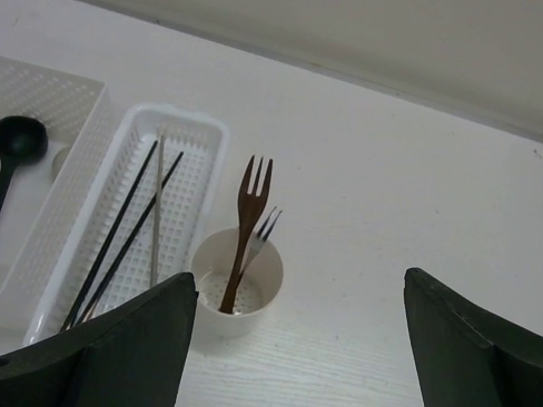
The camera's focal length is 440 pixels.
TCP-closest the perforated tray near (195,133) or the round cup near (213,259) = The round cup.
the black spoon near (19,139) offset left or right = 26.9 cm left.
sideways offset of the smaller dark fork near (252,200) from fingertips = 4.4 cm left.
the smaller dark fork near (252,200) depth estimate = 35.5 cm.
